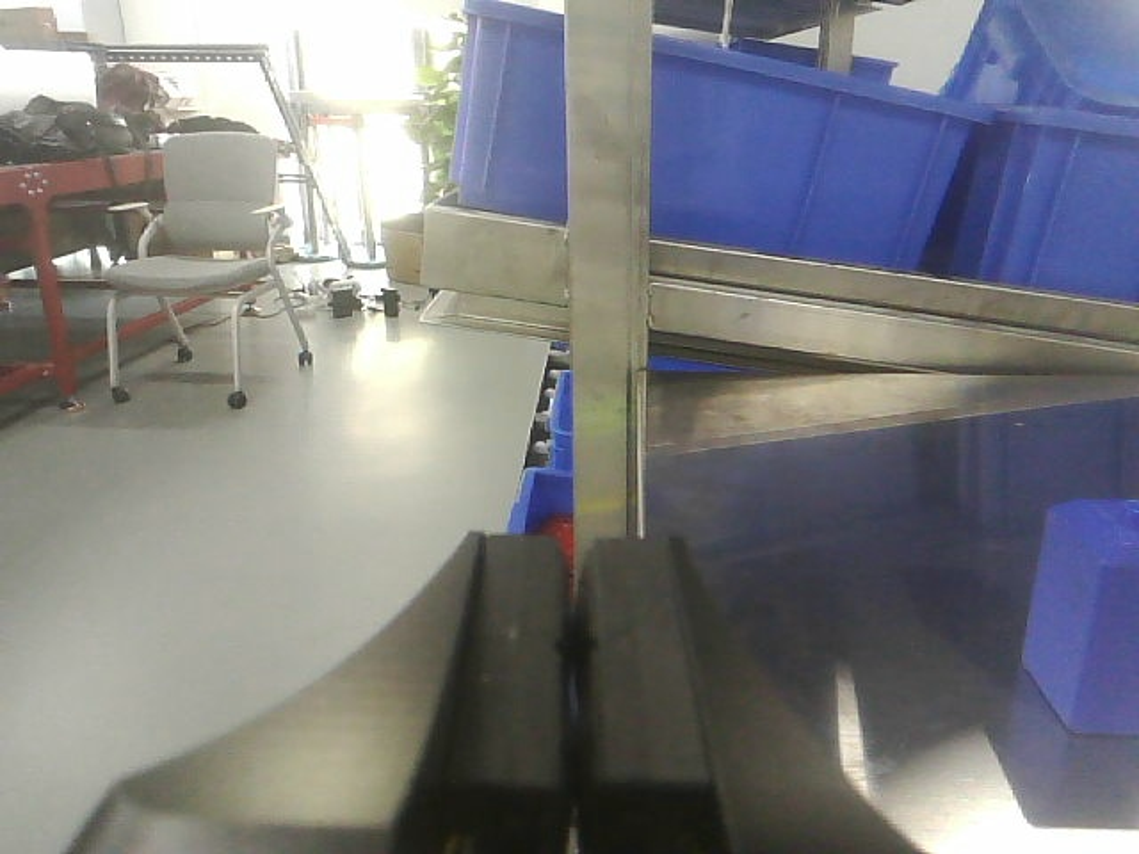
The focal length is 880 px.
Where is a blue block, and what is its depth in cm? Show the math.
Position in the image: (1081, 641)
Edge pixels: (1081, 500), (1081, 732)
Apparent size = 732 - 500 = 232 px
Physical size ≈ 7.9 cm
Distance from the camera = focal length · physical size / apparent size = 880 · 7.9 / 232 = 30.0 cm
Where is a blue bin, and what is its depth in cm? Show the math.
Position in the image: (1050, 209)
Edge pixels: (1043, 288), (1066, 110)
Apparent size = √((1066 - 1043)² + (288 - 110)²) = 179 px
Physical size ≈ 15.0 cm
Distance from the camera = focal length · physical size / apparent size = 880 · 15.0 / 179 = 73.7 cm
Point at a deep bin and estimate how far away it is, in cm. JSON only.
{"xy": [1034, 52], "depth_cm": 78.2}
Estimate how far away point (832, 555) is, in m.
0.430
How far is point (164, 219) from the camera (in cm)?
285.5
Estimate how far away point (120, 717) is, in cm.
134.3
